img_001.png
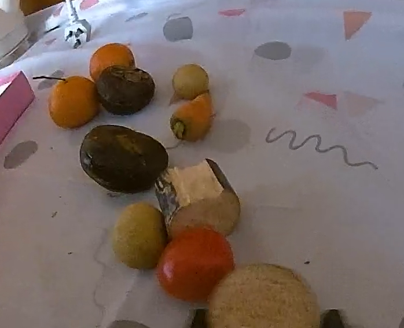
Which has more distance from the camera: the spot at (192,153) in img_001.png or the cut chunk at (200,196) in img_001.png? spot at (192,153) in img_001.png
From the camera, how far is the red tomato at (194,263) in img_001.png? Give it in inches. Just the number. 5.0
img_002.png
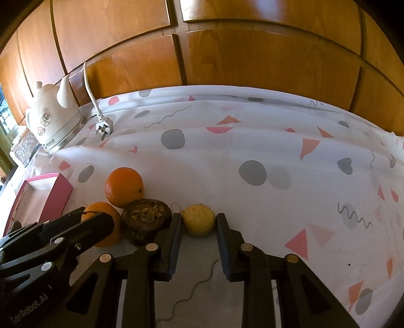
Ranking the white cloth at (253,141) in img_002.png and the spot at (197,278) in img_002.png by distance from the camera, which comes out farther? white cloth at (253,141) in img_002.png
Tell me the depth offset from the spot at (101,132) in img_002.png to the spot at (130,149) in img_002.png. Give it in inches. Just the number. -2.0
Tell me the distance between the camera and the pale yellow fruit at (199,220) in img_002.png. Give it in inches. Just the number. 4.3
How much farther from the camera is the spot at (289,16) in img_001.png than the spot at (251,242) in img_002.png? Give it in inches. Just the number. 7.0
